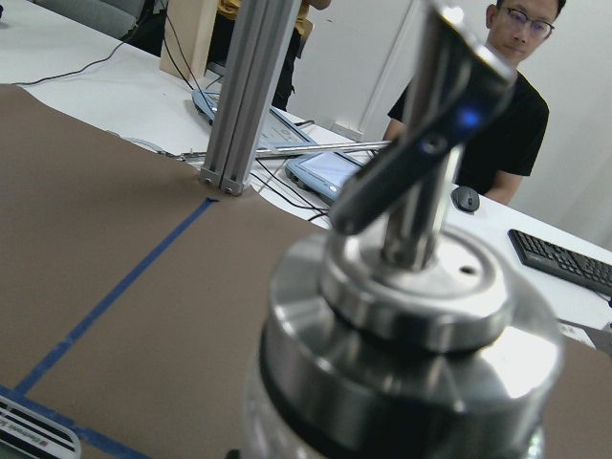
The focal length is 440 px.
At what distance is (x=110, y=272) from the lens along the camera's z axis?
0.45m

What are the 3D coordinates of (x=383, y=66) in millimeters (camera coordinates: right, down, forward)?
(403, -849, 2323)

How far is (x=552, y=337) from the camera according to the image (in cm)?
13.5

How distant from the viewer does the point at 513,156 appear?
4.653 ft

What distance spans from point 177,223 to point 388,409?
0.47 meters

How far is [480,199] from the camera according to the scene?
1.25m

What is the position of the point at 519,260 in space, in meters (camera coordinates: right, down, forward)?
(0.490, 0.075, 1.020)

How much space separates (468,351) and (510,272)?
0.03 m

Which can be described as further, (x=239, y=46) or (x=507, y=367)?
(x=239, y=46)

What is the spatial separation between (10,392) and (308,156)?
785 millimetres

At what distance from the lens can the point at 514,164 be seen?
142.9 centimetres

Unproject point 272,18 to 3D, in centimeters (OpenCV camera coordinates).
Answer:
(-4.0, -24.0, 50.7)

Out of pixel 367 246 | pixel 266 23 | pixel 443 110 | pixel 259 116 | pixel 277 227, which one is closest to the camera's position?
pixel 443 110

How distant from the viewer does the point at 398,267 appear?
13.8 centimetres

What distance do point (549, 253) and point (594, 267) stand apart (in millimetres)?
134

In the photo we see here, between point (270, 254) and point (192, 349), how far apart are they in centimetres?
18.1

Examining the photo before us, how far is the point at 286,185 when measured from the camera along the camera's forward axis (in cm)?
91.9

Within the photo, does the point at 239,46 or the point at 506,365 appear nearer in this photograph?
the point at 506,365

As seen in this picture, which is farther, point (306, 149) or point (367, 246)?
point (306, 149)

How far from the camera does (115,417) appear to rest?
335mm

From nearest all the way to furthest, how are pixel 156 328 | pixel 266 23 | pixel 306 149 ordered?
pixel 156 328, pixel 266 23, pixel 306 149

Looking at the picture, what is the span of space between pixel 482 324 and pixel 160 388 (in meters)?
0.31

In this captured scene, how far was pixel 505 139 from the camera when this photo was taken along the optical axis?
1.40 meters
